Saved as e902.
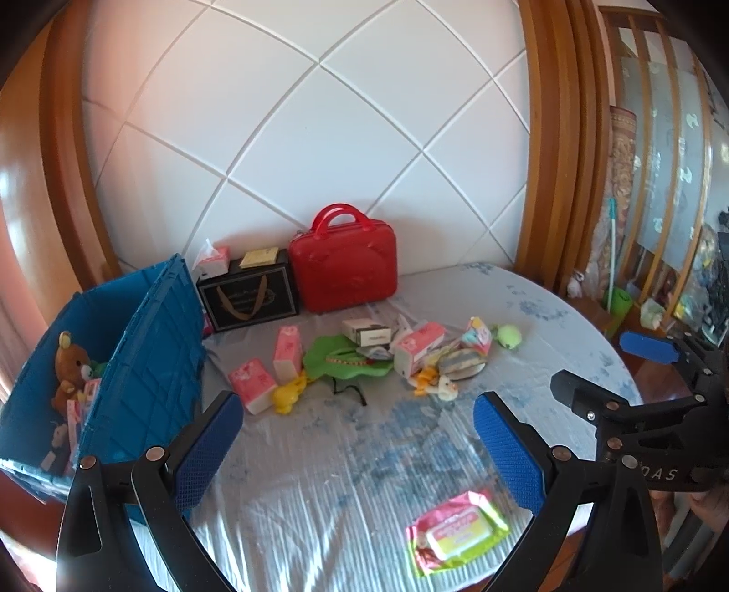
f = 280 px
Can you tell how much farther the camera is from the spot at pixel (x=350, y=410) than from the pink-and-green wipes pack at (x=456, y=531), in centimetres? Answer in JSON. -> {"answer_cm": 26}
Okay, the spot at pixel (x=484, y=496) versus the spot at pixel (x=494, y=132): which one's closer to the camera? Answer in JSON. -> {"answer": "spot at pixel (x=484, y=496)"}
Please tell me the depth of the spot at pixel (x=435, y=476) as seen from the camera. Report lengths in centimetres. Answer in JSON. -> {"answer_cm": 43}
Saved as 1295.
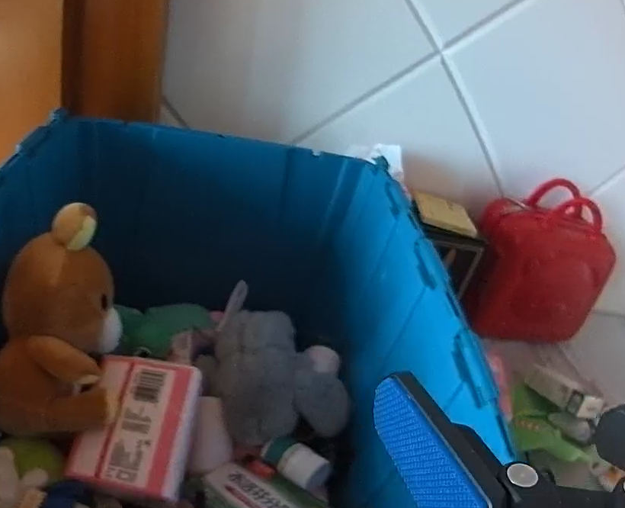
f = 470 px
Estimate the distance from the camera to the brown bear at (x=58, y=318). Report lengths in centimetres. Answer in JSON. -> {"answer_cm": 31}
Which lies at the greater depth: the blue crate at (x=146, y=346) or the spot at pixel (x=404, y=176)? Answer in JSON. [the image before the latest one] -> {"answer": "spot at pixel (x=404, y=176)"}
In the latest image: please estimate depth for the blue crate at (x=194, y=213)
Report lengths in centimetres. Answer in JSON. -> {"answer_cm": 57}
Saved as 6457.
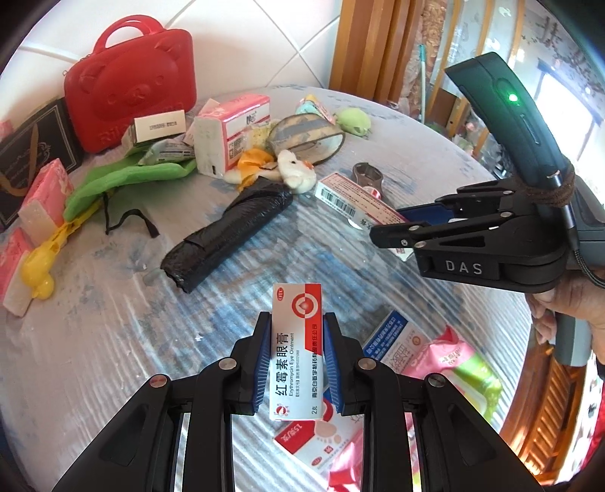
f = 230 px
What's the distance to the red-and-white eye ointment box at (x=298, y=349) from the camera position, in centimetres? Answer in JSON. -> {"answer_cm": 10}
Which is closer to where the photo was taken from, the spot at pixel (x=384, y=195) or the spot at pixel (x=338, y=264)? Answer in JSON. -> {"answer": "spot at pixel (x=338, y=264)"}
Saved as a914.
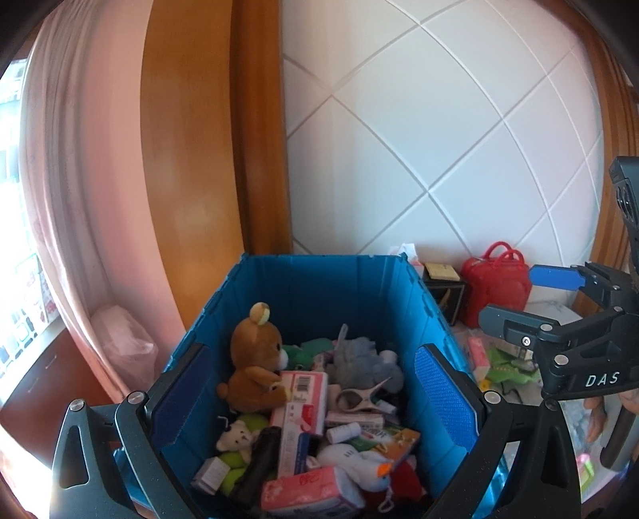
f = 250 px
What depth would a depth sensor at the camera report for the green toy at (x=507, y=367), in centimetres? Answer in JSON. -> {"answer_cm": 52}
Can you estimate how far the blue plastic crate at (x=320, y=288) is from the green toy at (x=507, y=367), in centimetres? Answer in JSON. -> {"answer_cm": 62}
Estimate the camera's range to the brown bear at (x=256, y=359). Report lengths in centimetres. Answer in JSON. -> {"answer_cm": 38}
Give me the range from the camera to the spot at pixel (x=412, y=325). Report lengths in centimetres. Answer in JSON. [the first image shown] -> {"answer_cm": 77}
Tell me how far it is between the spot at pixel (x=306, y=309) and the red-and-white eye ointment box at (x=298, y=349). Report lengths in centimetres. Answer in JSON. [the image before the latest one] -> {"answer_cm": 2}
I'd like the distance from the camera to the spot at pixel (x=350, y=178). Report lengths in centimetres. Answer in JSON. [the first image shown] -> {"answer_cm": 77}
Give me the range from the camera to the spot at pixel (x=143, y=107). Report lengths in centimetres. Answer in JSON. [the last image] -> {"answer_cm": 46}
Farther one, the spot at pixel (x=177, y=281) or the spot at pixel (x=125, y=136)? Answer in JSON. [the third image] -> {"answer": "spot at pixel (x=125, y=136)"}
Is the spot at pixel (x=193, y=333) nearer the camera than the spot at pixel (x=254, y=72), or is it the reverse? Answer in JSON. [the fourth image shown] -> {"answer": "spot at pixel (x=193, y=333)"}
